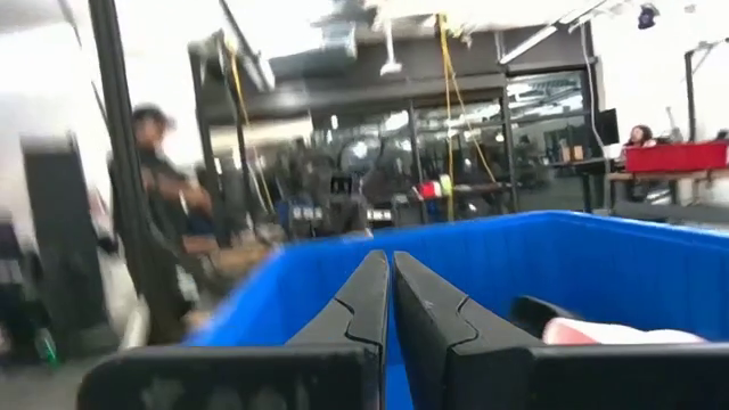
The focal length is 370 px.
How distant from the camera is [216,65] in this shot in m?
2.243

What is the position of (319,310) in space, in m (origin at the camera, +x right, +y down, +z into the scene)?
(-0.061, 0.157, 0.539)

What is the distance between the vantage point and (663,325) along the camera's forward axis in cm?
37.1

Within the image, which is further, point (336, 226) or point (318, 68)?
point (318, 68)

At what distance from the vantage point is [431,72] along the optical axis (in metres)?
5.244

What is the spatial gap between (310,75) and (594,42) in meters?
4.062

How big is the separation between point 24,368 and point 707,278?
13.074 feet

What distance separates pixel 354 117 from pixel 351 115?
5.7cm

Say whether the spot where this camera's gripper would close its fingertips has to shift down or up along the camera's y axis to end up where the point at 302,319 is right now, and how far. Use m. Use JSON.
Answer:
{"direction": "down", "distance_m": 0.148}

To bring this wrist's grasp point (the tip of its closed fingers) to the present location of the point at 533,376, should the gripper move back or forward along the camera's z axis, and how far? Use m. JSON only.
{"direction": "back", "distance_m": 0.070}

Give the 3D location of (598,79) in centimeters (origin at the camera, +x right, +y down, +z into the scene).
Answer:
(331.7, -172.1, 516.9)

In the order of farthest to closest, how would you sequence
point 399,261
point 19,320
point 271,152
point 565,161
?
point 271,152, point 565,161, point 19,320, point 399,261

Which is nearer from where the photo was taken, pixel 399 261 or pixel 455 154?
pixel 399 261

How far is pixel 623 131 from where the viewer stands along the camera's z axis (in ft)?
12.702

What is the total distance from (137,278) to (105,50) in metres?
0.451

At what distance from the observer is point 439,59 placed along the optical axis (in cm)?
524.9

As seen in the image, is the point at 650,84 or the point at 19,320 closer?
the point at 19,320

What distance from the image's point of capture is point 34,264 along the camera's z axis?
9.228 feet

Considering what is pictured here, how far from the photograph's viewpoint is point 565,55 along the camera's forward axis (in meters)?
5.331

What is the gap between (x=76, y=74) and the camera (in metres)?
3.406

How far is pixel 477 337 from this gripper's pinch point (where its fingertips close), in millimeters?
49

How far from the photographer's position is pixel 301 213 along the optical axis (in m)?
0.620

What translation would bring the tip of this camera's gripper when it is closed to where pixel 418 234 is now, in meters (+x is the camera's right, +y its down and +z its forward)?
(0.073, 0.029, 0.442)

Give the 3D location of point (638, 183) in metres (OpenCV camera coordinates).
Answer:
(2.581, -0.168, 3.440)

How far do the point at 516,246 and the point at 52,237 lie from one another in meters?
3.629

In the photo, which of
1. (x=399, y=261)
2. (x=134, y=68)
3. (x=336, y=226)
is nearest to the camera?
(x=399, y=261)

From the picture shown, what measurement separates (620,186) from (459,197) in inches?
72.18
